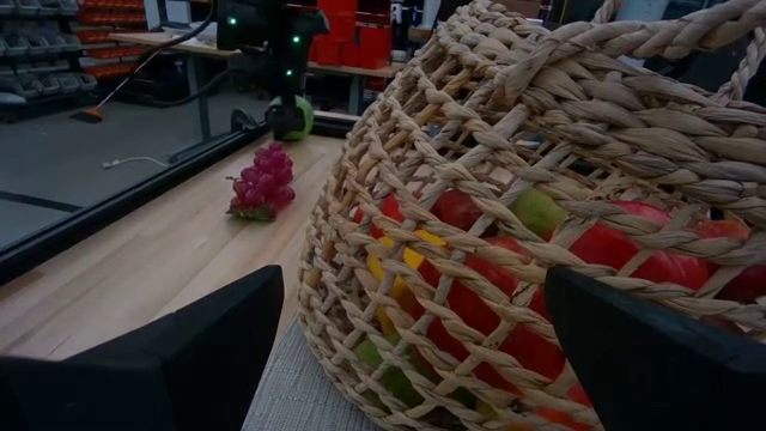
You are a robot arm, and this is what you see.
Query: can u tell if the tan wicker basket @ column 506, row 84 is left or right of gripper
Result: Right, no doubt.
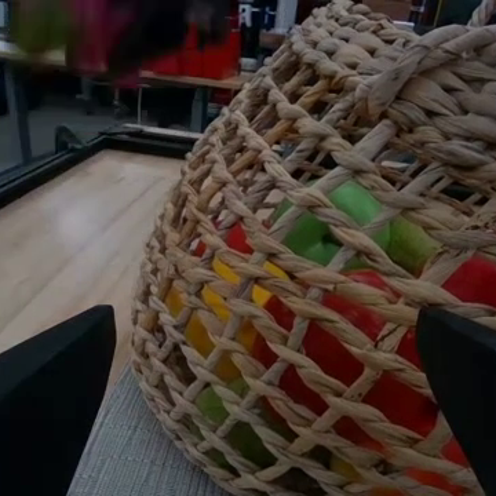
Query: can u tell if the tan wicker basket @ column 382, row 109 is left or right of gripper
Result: Right, no doubt.
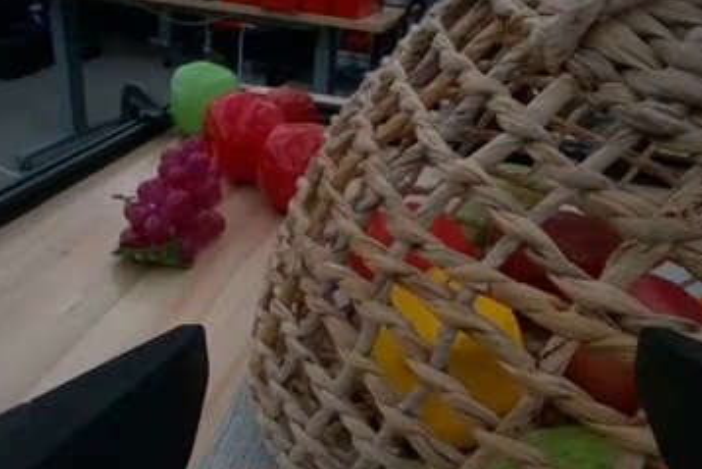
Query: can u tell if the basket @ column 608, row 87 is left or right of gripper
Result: Right, no doubt.
